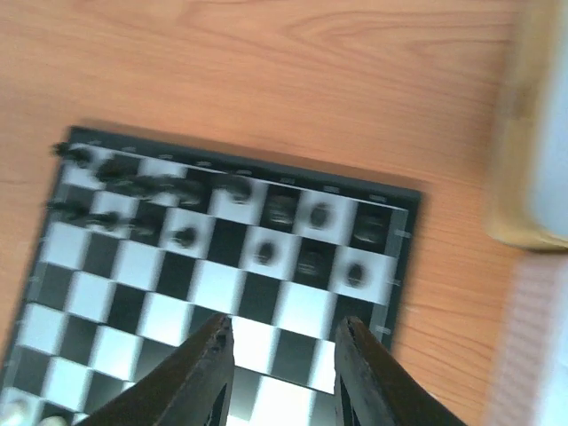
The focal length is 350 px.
How distant is the board @ <115, 296> from the gripper fingertips?
Options: 204 millimeters | 408 millimeters

204 millimeters

need to line the fingers up with the black pawn @ <264, 253>, which way, left or right?
Options: left | right

left

Tell me whether the jaws would still fall short of the black pawn @ <264, 253> once pushed 260 millimeters along their axis.
Options: No | Yes

No

